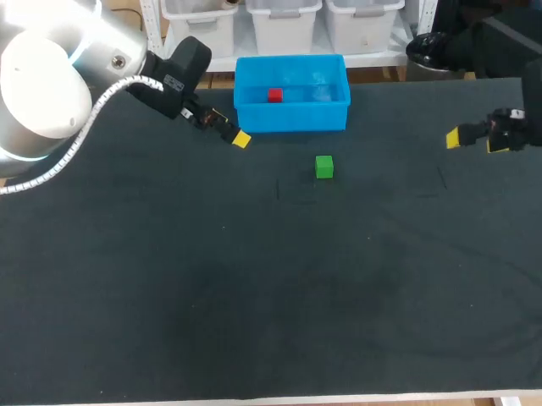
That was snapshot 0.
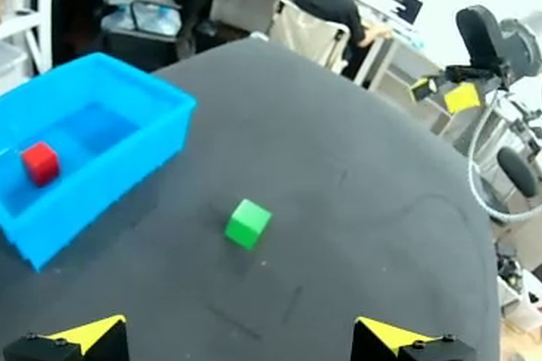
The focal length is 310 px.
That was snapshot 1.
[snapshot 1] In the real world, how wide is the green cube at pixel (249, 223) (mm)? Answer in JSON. {"result_mm": 33}
